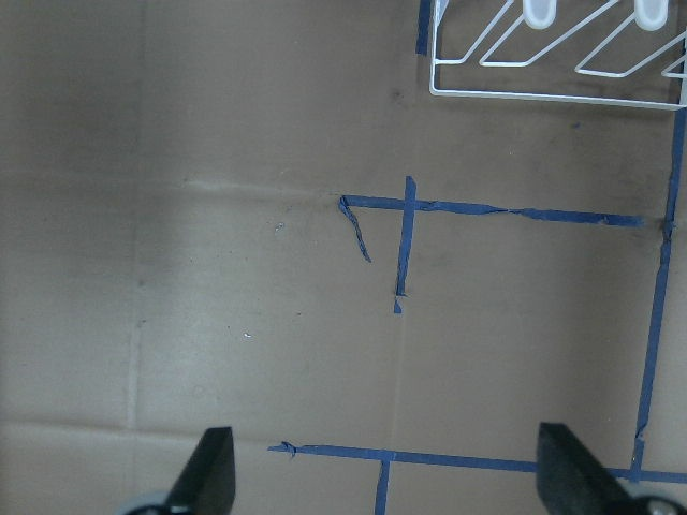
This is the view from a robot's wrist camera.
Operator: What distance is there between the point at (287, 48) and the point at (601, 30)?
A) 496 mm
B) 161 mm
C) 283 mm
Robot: C)
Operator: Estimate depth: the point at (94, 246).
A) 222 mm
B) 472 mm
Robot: B)
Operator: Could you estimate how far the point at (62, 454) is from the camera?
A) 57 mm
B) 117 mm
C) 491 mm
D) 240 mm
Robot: C)
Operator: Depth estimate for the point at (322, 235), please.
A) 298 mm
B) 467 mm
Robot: B)
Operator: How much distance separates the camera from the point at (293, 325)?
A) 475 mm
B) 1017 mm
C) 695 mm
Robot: A)
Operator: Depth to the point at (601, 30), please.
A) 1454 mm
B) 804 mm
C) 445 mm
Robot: C)
